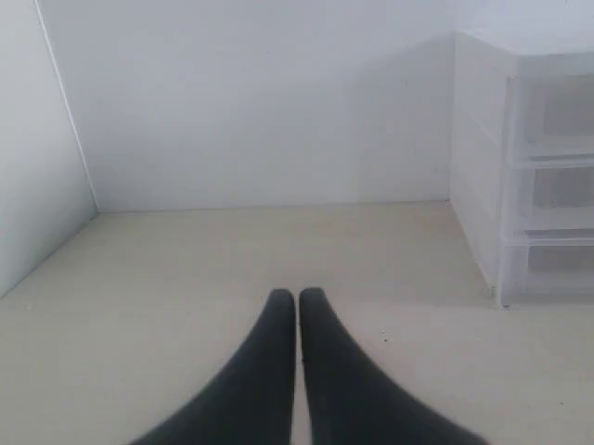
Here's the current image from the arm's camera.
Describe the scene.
A mostly bare space has a beige floor and plain pale walls. A white unit with several tiers stands on the right. Two dark, tapering gripper fingers reach in from the bottom edge.
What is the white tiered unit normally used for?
Storing things
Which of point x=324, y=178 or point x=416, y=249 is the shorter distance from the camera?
point x=416, y=249
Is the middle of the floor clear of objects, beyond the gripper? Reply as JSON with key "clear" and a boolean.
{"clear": true}
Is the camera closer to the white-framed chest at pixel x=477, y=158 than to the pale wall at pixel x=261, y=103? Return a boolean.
True
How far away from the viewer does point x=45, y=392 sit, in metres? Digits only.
0.349
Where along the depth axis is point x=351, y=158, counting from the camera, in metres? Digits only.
0.579
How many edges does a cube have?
Twelve edges
